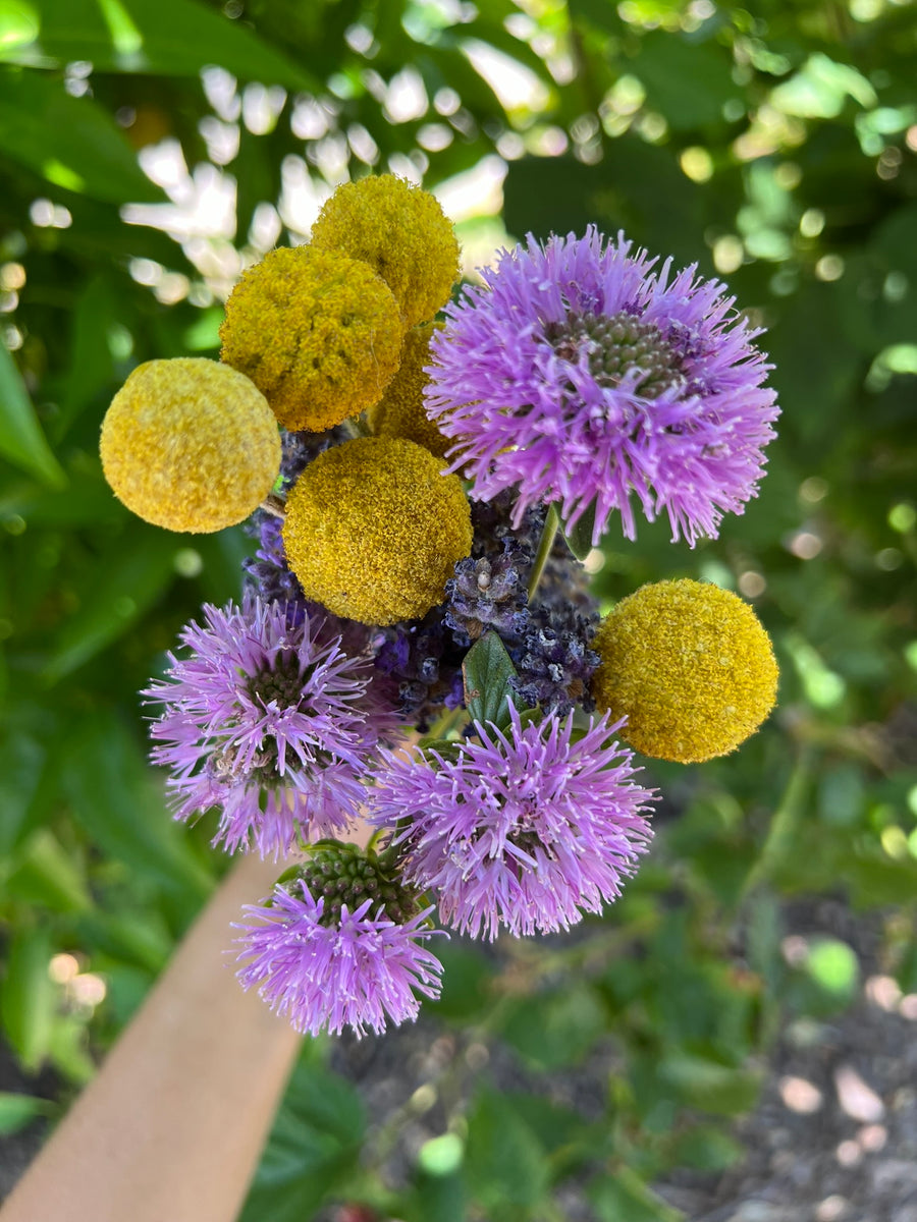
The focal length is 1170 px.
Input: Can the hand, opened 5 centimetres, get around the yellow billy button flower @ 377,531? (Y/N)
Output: Y
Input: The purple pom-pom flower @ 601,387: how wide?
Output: 5.4 centimetres
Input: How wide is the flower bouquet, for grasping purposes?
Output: 11.1 centimetres
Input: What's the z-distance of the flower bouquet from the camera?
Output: 19.8 centimetres
